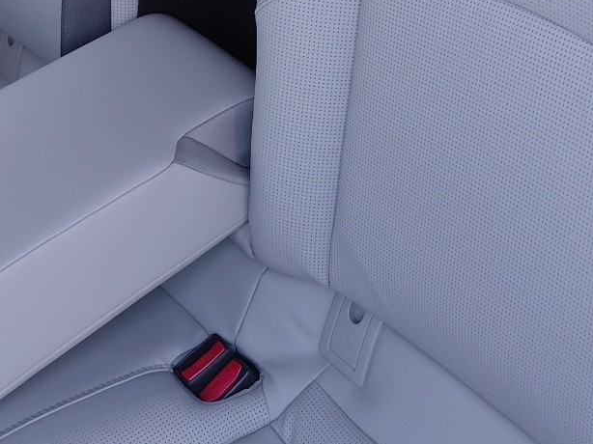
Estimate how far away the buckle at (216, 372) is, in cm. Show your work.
Endpoints: (193, 348), (237, 392)
True span ≈ 5.5 cm
Span in the image = √((237 - 193)² + (392 - 348)²) = 62 px
Focal length ≈ 1120 px
Distance = focal length · true span / span in the image = 1120 · 5.5 / 62 = 99.4 cm
